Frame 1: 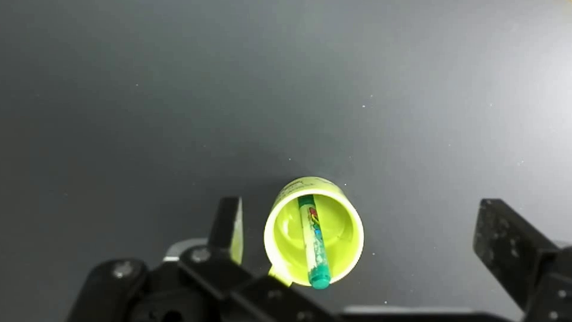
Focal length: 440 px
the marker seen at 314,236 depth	395 mm
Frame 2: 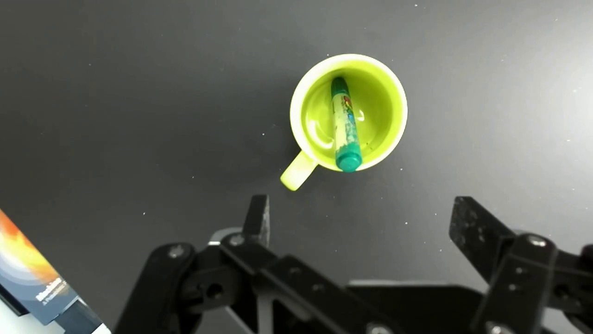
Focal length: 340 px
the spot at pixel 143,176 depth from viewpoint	370 mm
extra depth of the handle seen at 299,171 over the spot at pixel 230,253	165 mm
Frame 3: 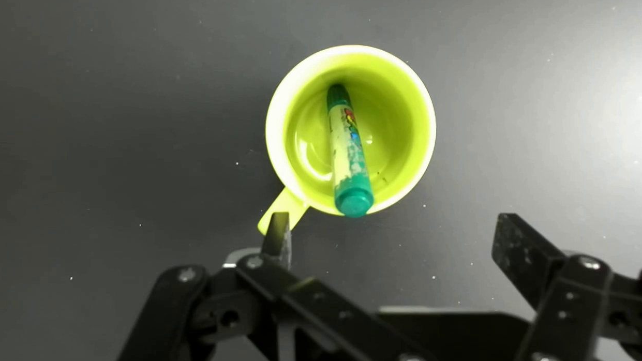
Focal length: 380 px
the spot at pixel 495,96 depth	283 mm
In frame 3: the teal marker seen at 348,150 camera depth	202 mm
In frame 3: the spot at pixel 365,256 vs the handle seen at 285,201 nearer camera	the handle seen at 285,201
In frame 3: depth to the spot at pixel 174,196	292 mm
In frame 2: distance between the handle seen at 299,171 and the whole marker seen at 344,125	51 mm
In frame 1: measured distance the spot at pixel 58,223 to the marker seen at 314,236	294 mm
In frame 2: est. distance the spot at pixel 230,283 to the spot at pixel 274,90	262 mm
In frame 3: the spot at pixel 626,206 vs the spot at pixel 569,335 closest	the spot at pixel 569,335
